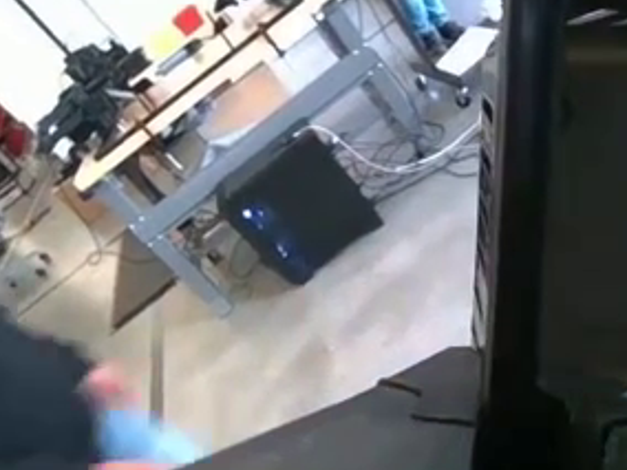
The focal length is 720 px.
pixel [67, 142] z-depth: 279cm
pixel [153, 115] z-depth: 246cm
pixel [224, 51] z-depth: 240cm
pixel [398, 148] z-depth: 263cm
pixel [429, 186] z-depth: 240cm
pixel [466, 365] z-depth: 10cm
